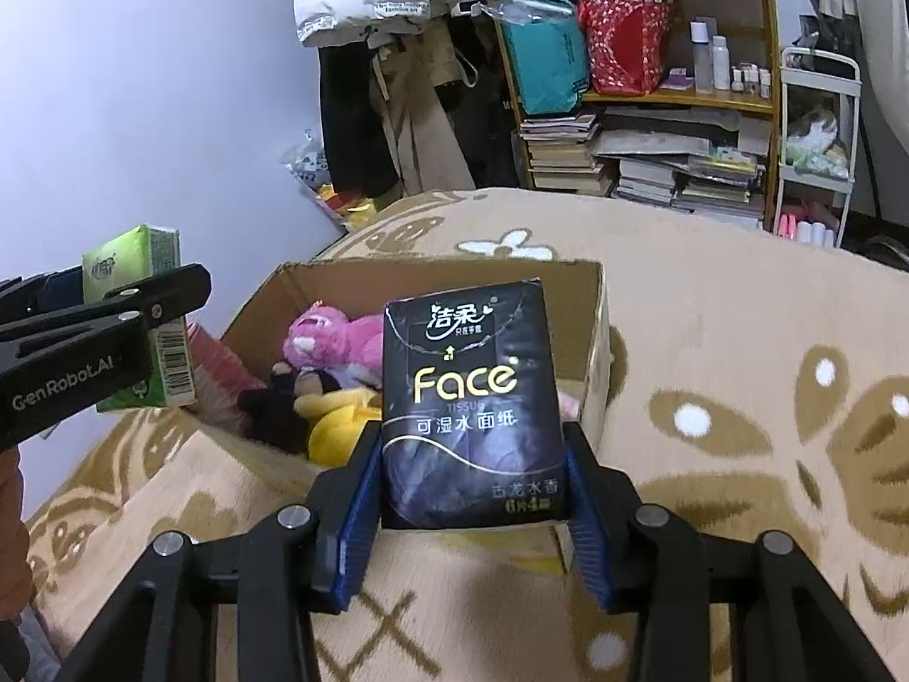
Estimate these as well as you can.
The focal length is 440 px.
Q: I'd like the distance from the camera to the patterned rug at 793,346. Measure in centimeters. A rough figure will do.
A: The camera is separated from the patterned rug at 793,346 by 29 cm.
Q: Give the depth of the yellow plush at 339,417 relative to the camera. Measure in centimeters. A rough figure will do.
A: The estimated depth of the yellow plush at 339,417 from the camera is 23 cm.
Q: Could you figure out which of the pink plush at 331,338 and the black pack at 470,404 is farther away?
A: Comparing the black pack at 470,404 and the pink plush at 331,338, the more distant object is the pink plush.
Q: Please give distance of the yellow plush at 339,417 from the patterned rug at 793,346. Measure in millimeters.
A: The segment joining the yellow plush at 339,417 and the patterned rug at 793,346 has a length of 339 mm.
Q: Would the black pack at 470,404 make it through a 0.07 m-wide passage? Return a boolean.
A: True
